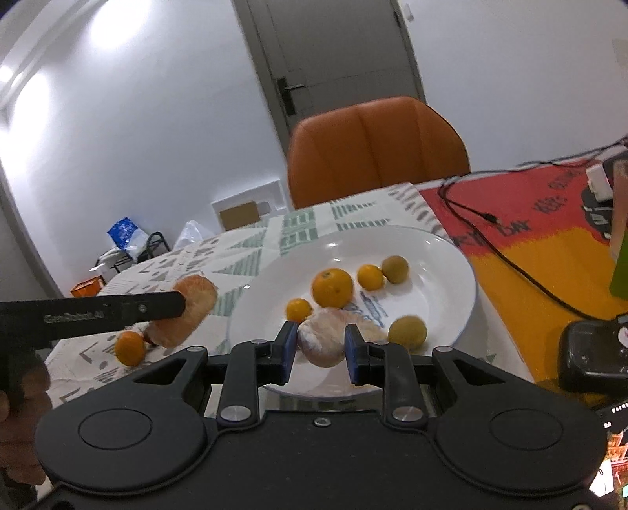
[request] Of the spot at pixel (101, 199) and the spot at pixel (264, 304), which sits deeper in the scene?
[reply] The spot at pixel (101, 199)
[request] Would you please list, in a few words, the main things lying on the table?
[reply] White plate, round orange and greenish fruits, patterned cloth, black cables
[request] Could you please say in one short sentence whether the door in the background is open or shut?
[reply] The door in the background is shut.
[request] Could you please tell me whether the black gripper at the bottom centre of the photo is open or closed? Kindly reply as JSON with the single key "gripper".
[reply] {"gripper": "open"}
